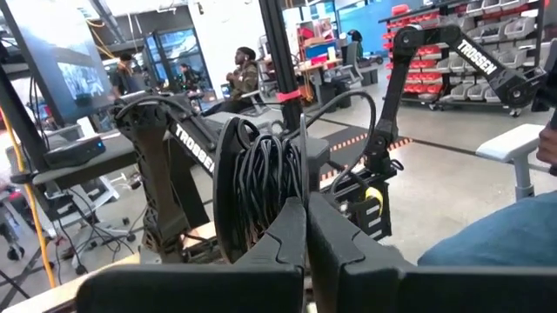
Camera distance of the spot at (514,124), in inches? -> 107 inches
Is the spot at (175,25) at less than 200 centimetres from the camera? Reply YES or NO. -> NO
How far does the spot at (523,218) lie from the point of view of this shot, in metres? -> 0.69 metres
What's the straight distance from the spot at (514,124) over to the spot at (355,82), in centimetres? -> 269 centimetres
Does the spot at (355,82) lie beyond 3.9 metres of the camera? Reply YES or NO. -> YES
